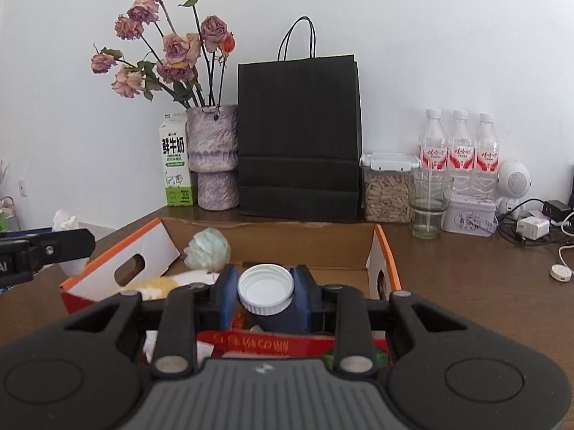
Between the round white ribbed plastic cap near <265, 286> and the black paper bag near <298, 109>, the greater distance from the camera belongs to the black paper bag.
